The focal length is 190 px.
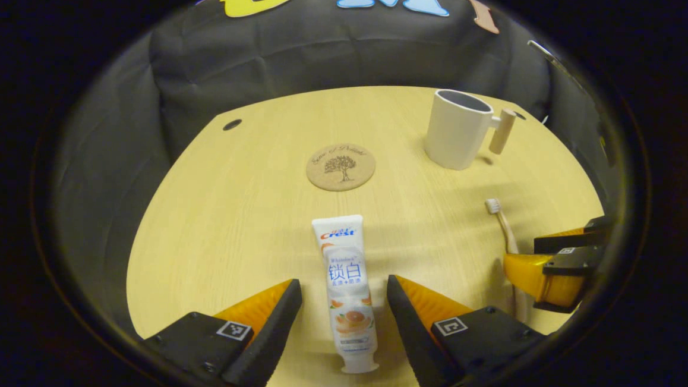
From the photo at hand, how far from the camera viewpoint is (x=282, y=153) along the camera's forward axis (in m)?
0.285

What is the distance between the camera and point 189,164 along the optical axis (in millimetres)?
313

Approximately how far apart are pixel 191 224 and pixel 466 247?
0.349 metres

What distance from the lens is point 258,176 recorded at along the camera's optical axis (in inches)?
10.00

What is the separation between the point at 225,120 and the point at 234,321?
0.600 m

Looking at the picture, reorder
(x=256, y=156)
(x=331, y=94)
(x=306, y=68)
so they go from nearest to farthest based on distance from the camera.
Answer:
(x=256, y=156), (x=331, y=94), (x=306, y=68)

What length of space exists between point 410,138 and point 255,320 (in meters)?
0.323

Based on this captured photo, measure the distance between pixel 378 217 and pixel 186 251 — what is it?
0.251 m

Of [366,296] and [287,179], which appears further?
[287,179]

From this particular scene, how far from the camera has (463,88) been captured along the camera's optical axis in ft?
1.899

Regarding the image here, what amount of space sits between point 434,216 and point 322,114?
0.323 metres

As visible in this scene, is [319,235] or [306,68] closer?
[319,235]

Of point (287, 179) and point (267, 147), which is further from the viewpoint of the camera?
point (267, 147)

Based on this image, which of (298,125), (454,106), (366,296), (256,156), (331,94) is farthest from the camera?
(331,94)

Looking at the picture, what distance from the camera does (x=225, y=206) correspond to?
220 mm

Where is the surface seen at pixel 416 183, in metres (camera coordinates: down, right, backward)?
(-0.014, 0.089, -0.219)

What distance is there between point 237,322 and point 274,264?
0.097 meters

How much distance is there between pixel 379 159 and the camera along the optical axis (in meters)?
0.253

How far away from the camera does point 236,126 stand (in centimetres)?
40.3

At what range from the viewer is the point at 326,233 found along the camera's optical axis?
0.560 feet

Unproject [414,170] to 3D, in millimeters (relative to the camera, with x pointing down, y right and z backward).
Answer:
(-34, 93, -234)

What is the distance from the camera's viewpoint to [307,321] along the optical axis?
0.125 metres

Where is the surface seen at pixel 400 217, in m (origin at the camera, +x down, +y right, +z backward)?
(0.028, 0.059, -0.190)
